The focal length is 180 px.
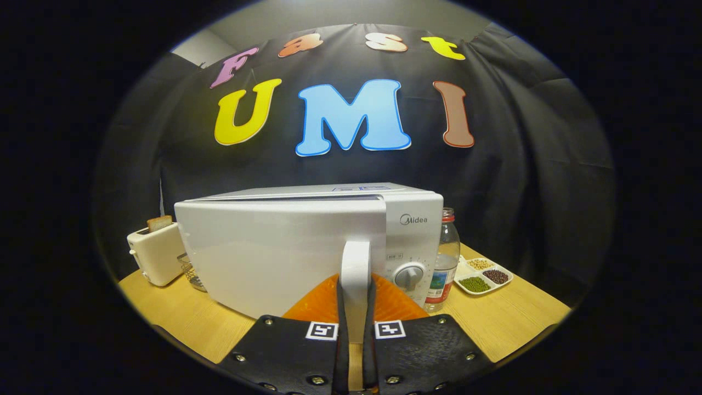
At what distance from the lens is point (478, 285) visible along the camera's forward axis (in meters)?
0.28

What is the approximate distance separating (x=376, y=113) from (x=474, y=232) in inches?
22.71

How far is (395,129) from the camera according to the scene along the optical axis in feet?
1.56

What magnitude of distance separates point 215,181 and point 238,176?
0.13m

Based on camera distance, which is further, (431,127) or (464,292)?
(431,127)

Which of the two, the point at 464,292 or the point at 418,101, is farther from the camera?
the point at 418,101

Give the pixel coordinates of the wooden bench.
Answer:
(515, 317)

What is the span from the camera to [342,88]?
47.2 centimetres

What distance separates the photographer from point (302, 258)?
144 mm

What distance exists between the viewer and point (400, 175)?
507mm

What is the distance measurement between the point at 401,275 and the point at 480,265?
1.021 ft

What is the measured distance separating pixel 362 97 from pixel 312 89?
18.0 centimetres

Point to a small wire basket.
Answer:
[191,271]

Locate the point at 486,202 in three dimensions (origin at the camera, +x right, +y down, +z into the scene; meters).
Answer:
(0.470, -0.011, 0.524)

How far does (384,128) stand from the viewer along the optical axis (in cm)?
47.7

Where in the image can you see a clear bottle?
(446, 258)

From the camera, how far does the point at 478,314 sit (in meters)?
0.21

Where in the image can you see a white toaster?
(156,254)

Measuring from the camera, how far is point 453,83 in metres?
0.45

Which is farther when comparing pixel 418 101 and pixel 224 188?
pixel 224 188

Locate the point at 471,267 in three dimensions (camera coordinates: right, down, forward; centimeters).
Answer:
(28.7, 18.0, 35.2)
